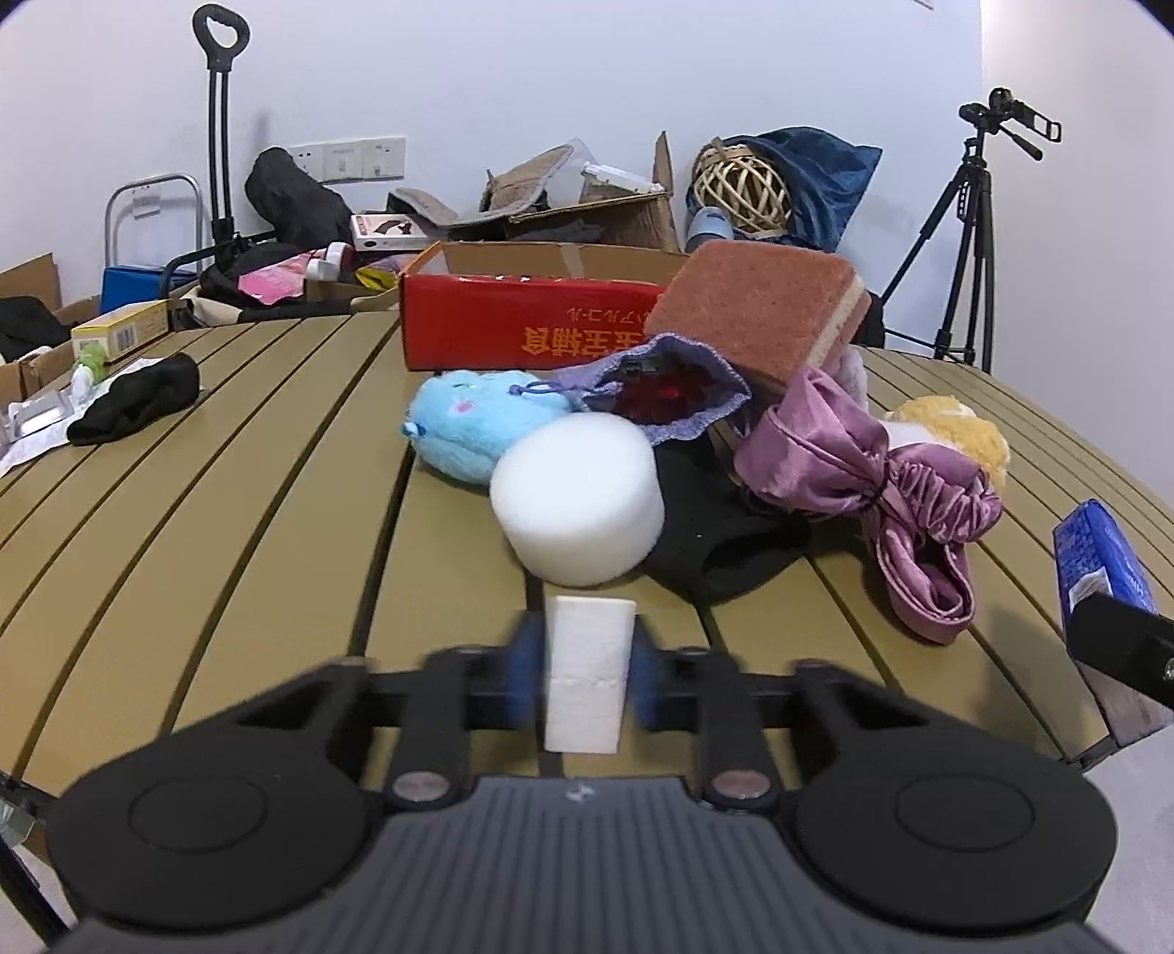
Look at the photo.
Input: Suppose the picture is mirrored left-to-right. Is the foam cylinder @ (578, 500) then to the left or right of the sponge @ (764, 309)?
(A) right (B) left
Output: A
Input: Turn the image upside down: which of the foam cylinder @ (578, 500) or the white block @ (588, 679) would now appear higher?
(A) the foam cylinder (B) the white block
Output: B
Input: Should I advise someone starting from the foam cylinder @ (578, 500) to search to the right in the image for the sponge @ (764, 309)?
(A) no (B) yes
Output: B
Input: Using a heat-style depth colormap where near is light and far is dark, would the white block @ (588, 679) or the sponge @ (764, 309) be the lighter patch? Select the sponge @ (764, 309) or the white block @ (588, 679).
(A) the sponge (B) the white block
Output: B
